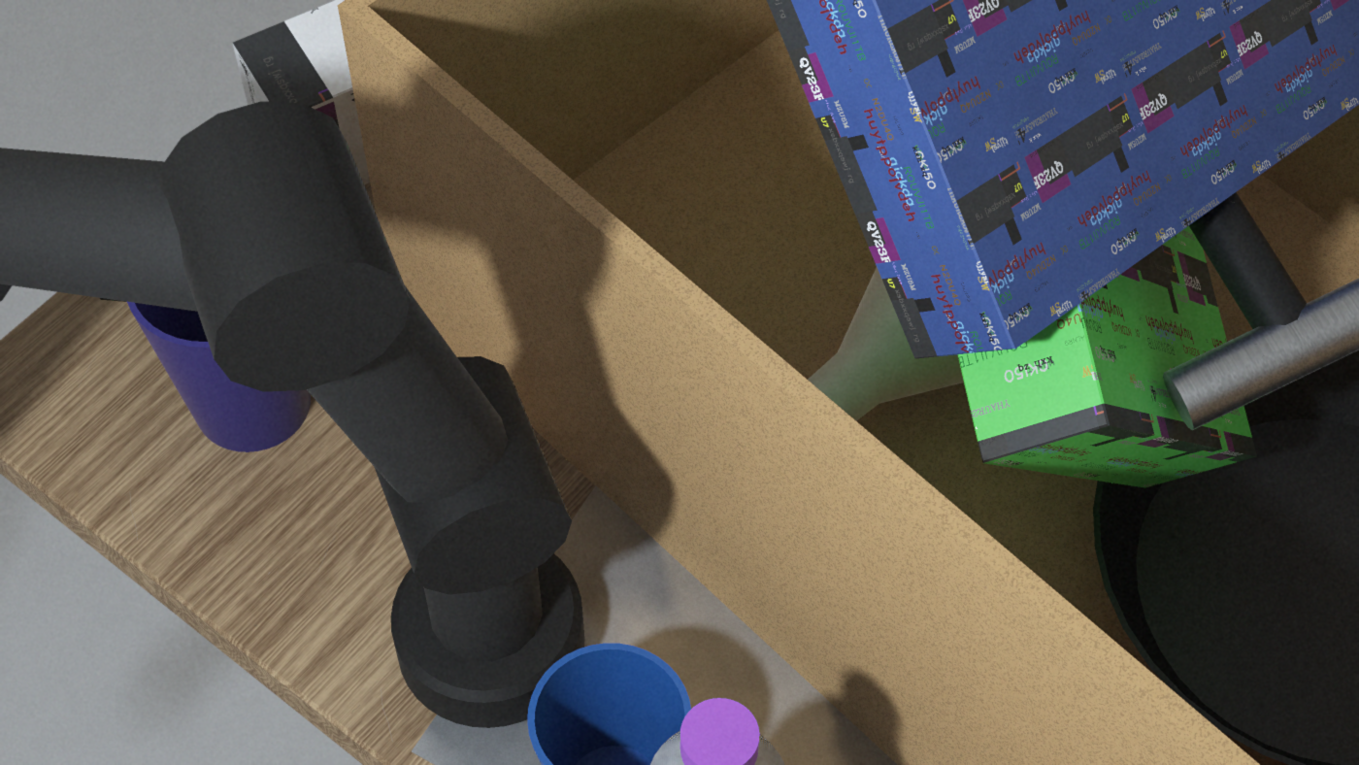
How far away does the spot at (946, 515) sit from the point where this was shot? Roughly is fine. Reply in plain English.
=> Roughly 833 mm from the viewpoint.
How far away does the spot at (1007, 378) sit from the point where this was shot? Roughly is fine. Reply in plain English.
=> Roughly 896 mm from the viewpoint.
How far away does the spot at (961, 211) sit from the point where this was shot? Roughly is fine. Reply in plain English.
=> Roughly 845 mm from the viewpoint.
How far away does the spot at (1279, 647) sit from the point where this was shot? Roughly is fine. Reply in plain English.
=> Roughly 1039 mm from the viewpoint.
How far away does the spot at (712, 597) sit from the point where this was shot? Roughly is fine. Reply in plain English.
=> Roughly 1060 mm from the viewpoint.
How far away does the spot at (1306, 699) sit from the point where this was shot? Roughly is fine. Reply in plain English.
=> Roughly 1024 mm from the viewpoint.
